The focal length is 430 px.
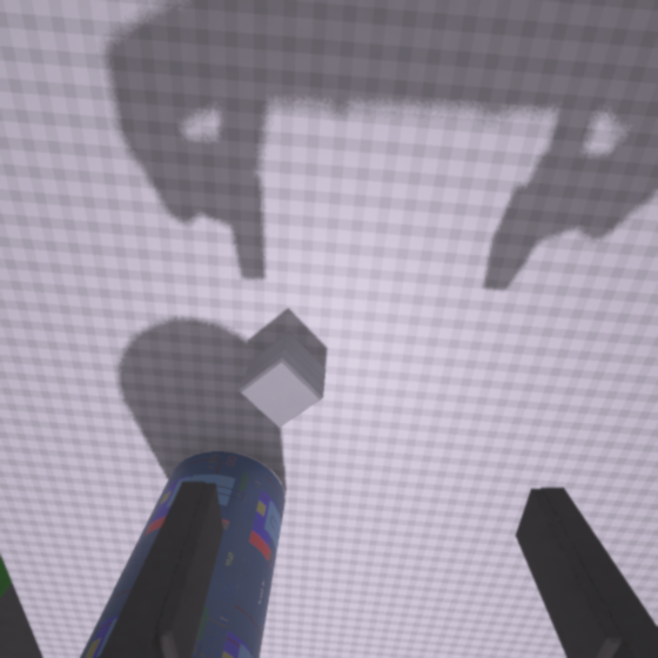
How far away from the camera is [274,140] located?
0.130m

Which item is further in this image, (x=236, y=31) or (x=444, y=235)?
(x=444, y=235)

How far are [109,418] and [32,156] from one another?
104 mm

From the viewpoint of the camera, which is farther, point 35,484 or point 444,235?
point 35,484

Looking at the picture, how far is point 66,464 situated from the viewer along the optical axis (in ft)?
0.638

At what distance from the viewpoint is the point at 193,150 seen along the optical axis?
132mm

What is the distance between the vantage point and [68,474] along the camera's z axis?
19.7 cm

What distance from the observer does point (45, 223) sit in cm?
14.5

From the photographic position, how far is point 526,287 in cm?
14.7

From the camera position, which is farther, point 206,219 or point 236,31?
point 206,219

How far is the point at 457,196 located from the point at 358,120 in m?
0.039

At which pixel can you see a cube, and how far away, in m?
(283, 380), 0.144 m

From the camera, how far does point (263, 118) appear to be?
127 millimetres

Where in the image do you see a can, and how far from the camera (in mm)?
(236,561), 143 mm

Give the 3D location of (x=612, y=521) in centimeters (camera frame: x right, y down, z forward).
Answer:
(13.0, 8.8, 19.6)

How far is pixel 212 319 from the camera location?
0.158m

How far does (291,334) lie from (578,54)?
12.0 centimetres

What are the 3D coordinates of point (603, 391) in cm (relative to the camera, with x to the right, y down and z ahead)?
(10.6, 2.4, 16.5)

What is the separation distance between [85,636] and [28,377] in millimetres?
188
